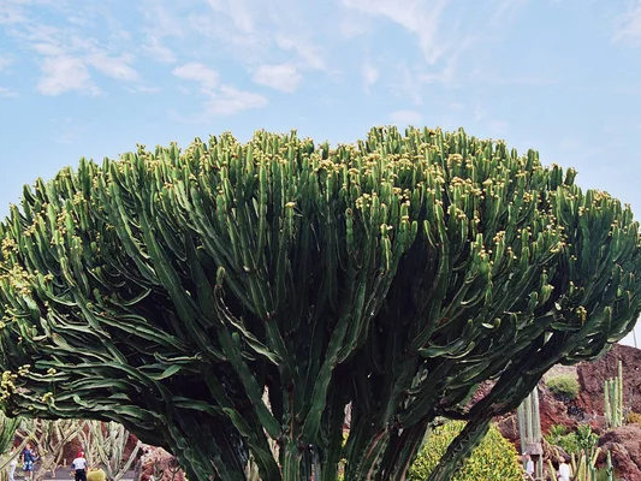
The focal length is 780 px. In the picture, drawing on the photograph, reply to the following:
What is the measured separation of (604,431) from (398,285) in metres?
18.6

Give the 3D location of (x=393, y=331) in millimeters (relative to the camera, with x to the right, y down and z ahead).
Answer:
(933, 1154, 9871)

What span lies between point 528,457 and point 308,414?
1002 cm

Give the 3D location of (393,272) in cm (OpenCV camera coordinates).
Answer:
(82, 35, 865)

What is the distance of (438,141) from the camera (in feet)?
34.6

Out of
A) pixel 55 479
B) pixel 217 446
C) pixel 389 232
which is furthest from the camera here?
pixel 55 479

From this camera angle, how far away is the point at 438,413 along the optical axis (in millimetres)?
10884

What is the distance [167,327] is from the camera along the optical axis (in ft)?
33.8

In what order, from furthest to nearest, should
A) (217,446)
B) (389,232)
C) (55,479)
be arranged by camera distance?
(55,479)
(217,446)
(389,232)

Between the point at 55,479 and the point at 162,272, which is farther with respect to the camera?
the point at 55,479

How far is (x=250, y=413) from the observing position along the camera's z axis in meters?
10.4

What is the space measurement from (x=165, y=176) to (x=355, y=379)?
150 inches

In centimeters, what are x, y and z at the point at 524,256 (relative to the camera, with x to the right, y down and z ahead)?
(241, 19, 914)

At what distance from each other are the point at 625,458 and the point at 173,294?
638 inches

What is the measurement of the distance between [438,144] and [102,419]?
5785 millimetres

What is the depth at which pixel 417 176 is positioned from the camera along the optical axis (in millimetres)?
9246

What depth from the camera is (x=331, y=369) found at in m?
9.27

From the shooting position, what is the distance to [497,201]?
9.23 metres

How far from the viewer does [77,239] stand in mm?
9246

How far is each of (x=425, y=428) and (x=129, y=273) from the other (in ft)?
15.2

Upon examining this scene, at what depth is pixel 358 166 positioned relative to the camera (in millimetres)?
9076

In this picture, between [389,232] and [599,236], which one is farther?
[599,236]

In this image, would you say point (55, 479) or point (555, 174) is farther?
point (55, 479)
